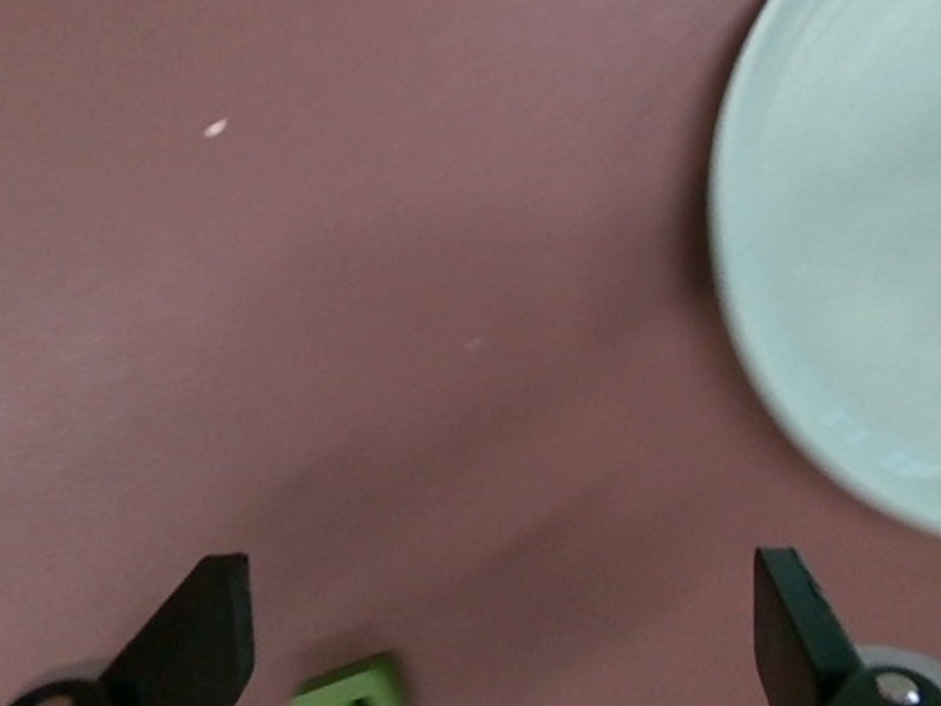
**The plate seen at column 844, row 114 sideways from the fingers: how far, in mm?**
93mm right

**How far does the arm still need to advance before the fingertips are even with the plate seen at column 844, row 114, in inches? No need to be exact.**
4in

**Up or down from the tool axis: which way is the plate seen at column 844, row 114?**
up

